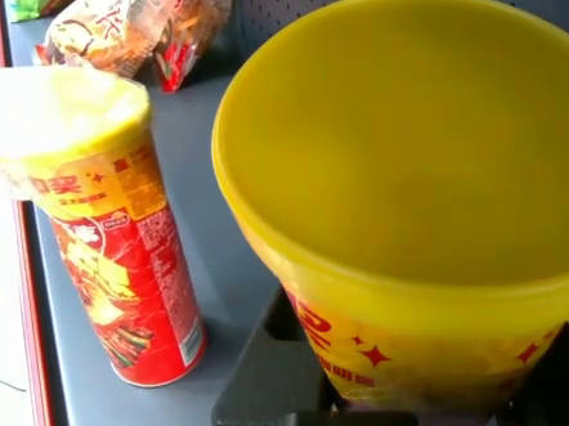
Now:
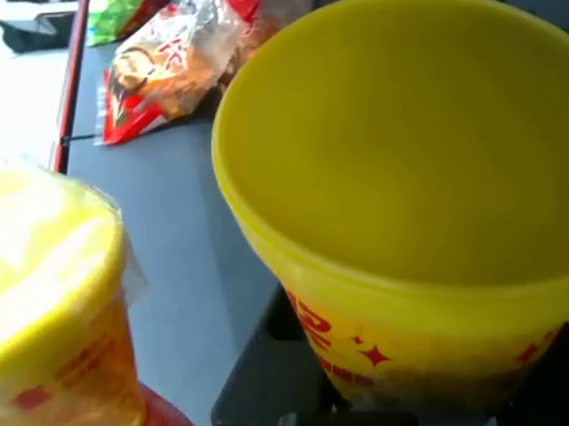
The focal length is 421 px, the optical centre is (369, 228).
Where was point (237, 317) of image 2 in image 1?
[195, 232]
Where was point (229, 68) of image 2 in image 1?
[163, 38]
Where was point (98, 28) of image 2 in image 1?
[20, 5]
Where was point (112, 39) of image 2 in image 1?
[36, 15]
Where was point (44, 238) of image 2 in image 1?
[108, 97]
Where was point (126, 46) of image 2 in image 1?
[62, 19]
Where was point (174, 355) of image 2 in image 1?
hidden
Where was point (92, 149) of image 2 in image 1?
hidden
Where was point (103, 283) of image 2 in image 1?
[145, 116]
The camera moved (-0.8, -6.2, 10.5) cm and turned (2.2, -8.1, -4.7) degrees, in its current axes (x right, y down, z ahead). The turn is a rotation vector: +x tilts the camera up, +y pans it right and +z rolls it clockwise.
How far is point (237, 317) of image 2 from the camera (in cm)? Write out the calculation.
In image 1: (195, 232)
Lens distortion: small
Corrected for the turn = (195, 232) rotated by (-2.2, 8.1, 4.7) degrees = (261, 236)
Disparity in y = 236 − 317 = -81 px
Pixels from centre = 236 − 228 = 8 px
Depth = (focal length × move down − pixels from centre × move ahead) / disparity = (421 × (-6.2) − 8 × 10.5) / (-81) = (-2610.2 − 84) / (-81) = -2694.2 / (-81) = 33.3 cm
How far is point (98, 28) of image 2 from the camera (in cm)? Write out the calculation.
In image 1: (20, 5)
Lens distortion: small
Corrected for the turn = (20, 5) rotated by (-2.2, 8.1, 4.7) degrees = (132, 22)
Disparity in x = 132 − 98 = 34 px
Pixels from centre = 132 − 369 = -237 px
Depth = (focal length × move right − pixels from centre × move ahead) / disparity = (421 × (-0.8) − (-237) × 10.5) / 34 = (-336.8 − (-2488.5)) / 34 = 2151.7 / 34 = 63.3 cm
